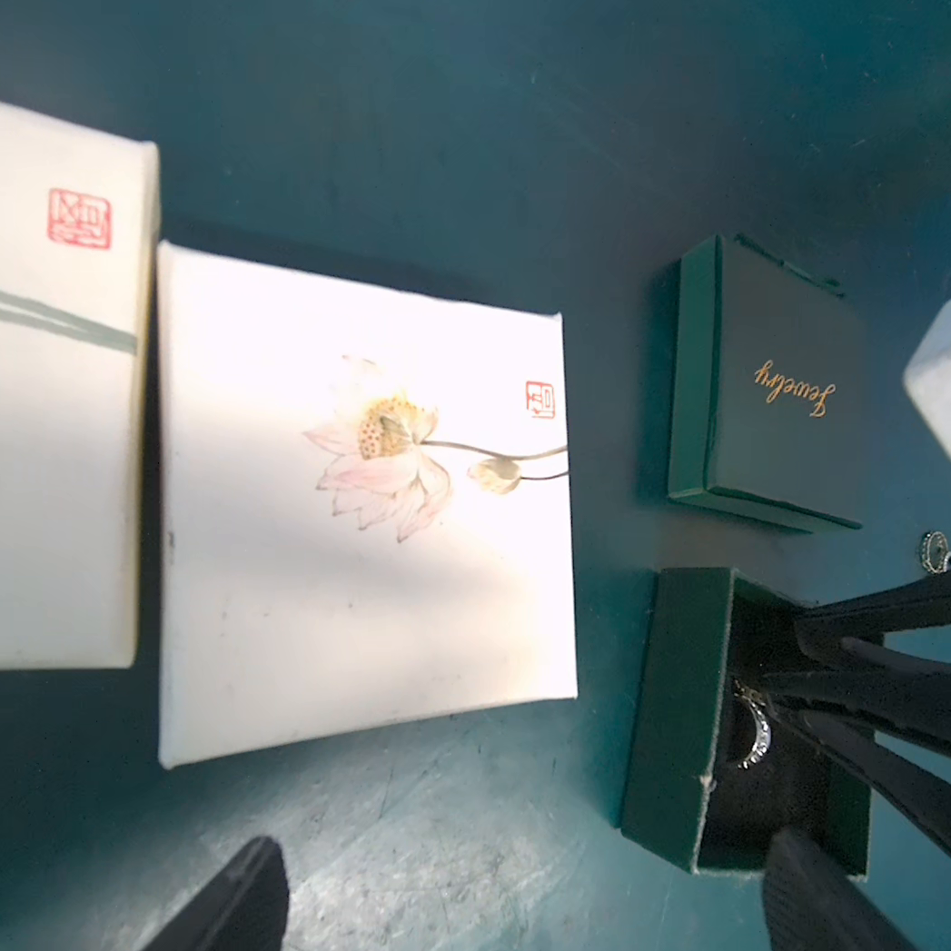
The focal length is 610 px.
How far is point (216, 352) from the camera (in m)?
0.112
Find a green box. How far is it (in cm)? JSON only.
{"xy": [703, 811], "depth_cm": 16.8}
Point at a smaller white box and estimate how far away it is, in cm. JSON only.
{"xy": [364, 414], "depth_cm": 12.5}
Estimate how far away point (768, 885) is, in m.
0.090
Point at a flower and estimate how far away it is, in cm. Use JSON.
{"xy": [388, 482], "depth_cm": 12.6}
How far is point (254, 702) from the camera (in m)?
0.110
